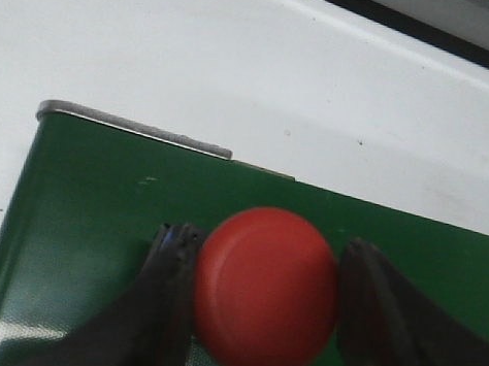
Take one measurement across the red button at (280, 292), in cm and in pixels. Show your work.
Physical span ≈ 3.4 cm
Opposite edges: (194, 292), (335, 292)
Apparent span = 335 − 194 = 141 px
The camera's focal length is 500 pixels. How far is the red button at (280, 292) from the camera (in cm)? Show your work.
Depth = focal length × physical span ÷ apparent span = 500 × 3.4 ÷ 141 = 12.1 cm
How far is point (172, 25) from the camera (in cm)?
31.9
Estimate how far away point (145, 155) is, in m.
0.21
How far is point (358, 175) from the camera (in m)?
0.34
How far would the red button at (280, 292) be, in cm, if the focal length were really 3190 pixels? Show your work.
Depth = focal length × physical span ÷ apparent span = 3190 × 3.4 ÷ 141 = 76.9 cm
